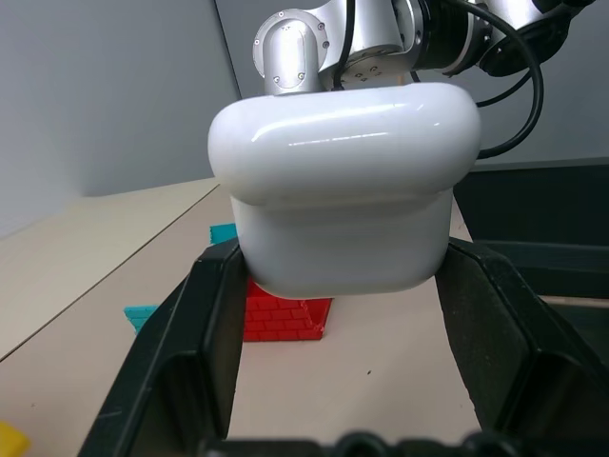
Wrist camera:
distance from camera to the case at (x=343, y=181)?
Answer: Approx. 68 mm.
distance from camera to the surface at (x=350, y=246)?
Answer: Approx. 83 mm.
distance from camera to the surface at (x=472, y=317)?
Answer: Approx. 75 mm.
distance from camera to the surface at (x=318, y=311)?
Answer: Approx. 242 mm.
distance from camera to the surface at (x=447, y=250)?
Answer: Approx. 89 mm.
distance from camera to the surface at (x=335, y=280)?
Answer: Approx. 88 mm.
